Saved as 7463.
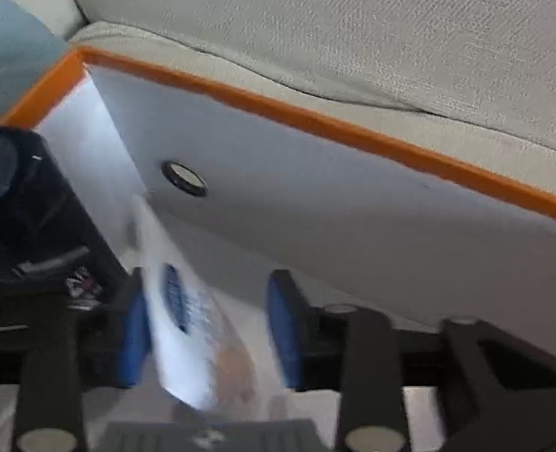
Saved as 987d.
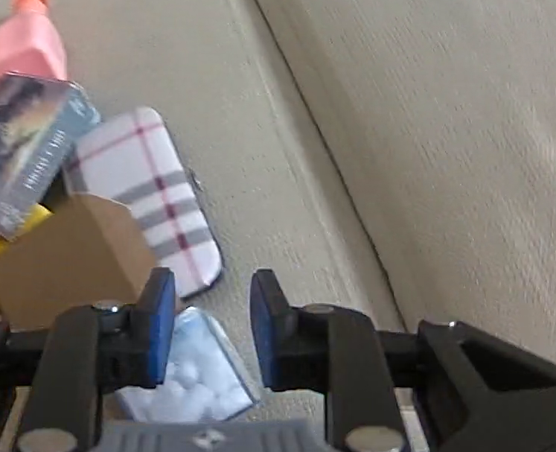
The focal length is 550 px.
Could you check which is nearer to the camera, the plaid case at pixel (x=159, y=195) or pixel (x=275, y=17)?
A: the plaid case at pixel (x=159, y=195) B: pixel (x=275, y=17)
A
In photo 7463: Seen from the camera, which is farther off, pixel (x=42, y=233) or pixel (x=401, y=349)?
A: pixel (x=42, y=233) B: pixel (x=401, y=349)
A
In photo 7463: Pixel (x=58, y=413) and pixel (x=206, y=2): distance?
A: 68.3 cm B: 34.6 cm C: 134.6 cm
B
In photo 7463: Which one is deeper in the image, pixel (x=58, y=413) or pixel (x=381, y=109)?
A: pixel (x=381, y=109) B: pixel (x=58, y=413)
A
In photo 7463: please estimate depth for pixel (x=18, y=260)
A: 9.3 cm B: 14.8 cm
B
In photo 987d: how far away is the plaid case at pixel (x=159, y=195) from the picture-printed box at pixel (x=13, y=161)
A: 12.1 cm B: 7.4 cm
B
